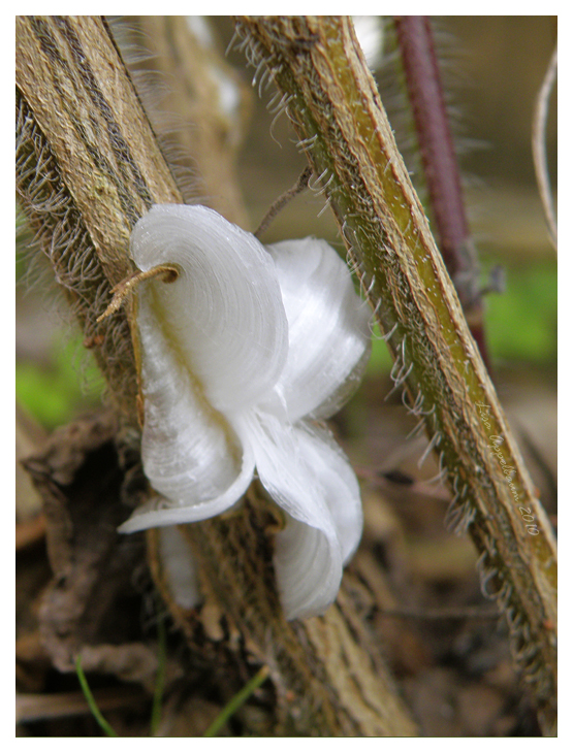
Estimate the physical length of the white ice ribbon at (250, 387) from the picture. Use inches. 2.1 inches
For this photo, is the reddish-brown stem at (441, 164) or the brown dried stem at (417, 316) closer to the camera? the brown dried stem
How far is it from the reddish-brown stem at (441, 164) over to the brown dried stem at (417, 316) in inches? 1.8 inches
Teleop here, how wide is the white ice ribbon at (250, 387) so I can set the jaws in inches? 1.1 inches
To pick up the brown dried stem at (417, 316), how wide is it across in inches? 0.4 inches
